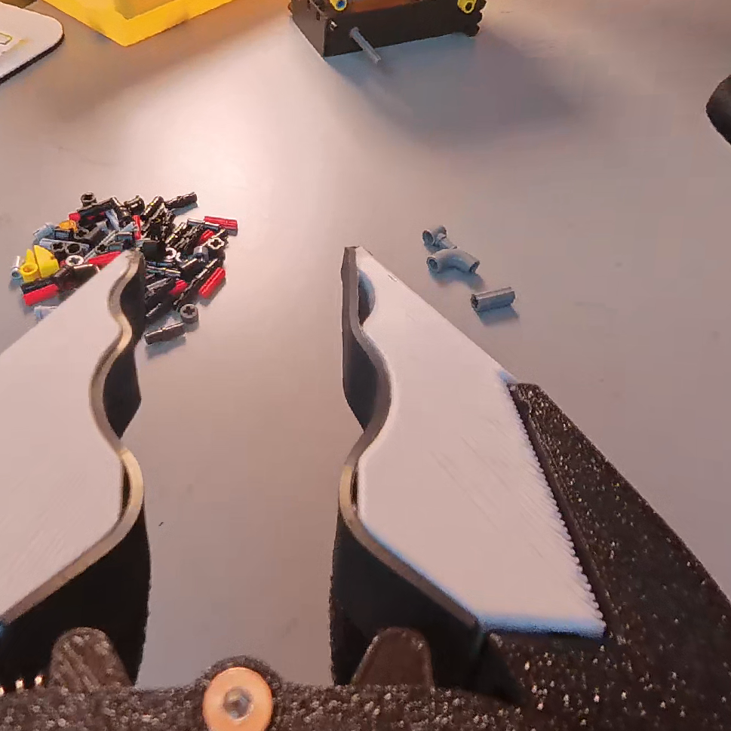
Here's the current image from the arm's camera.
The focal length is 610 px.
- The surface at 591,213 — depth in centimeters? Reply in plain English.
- Around 30.6 cm.
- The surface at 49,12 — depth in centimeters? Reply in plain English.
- Around 37.6 cm.
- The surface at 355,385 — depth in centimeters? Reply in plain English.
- Around 11.2 cm.
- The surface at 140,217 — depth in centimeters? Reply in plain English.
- Around 26.6 cm.
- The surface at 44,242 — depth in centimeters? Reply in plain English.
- Around 24.9 cm.
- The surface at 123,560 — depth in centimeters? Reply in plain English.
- Around 6.8 cm.
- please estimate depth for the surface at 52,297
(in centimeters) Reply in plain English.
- The surface at 52,297 sits about 23.6 cm away.
